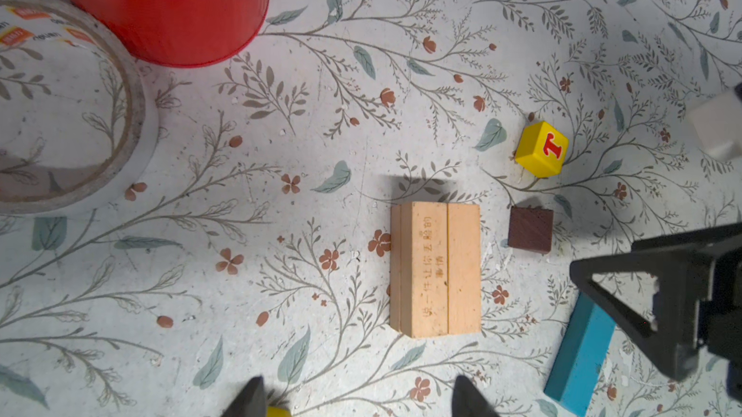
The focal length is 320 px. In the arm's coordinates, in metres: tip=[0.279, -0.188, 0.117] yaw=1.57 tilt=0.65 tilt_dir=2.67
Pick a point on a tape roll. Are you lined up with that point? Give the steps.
Tape roll: at (23, 98)
Where the gripper would land if lowered straight down: (297, 322)
Offset right in the image ~ -0.134 m
Offset up in the image ~ 0.110 m
Image right, in the arm's axes = (cos(yaw), sin(yaw)) = (cos(1.57), sin(1.57)) = (0.001, 1.000)
Image up, in the arm's axes = (-sin(yaw), cos(yaw)) = (-1.000, 0.001)
Move = offset right * image right + offset up * image up = -0.134 * (0.001, 1.000) + 0.110 * (-1.000, 0.001) = (-0.110, -0.134) m
Goal = tip + move = (0.279, -0.188) + (-0.110, -0.134) = (0.169, -0.322) m
Distance to move = sqrt((-0.110)**2 + (-0.134)**2) = 0.173 m
Lined up (within 0.02 m)? 0.173 >= 0.02, so no
